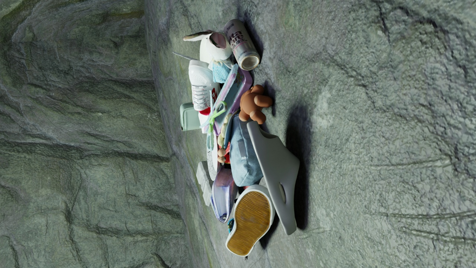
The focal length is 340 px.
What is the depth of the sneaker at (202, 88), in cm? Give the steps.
Opposite edges: (194, 59), (201, 111)
Physical size parallel to the image plane ≈ 16.3 cm
Size in the image = √((201 − 194)² + (111 − 59)²) = 52 px
Depth = focal length × physical size / size in the image = 340 × 16.3 / 52 = 106.6 cm
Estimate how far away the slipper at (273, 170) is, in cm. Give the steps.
Opposite edges: (255, 121), (292, 233)
Physical size parallel to the image plane ≈ 24.8 cm
Size in the image = √((292 − 255)² + (233 − 121)²) = 118 px
Depth = focal length × physical size / size in the image = 340 × 24.8 / 118 = 71.5 cm
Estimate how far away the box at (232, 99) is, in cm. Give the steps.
Opposite edges: (250, 73), (215, 133)
Physical size parallel to the image plane ≈ 19.0 cm
Size in the image = √((250 − 215)² + (133 − 73)²) = 69 px
Depth = focal length × physical size / size in the image = 340 × 19.0 / 69 = 93.6 cm
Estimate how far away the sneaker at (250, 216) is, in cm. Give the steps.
Opposite edges: (260, 185), (243, 256)
Physical size parallel to the image plane ≈ 20.3 cm
Size in the image = √((260 − 243)² + (256 − 185)²) = 73 px
Depth = focal length × physical size / size in the image = 340 × 20.3 / 73 = 94.5 cm
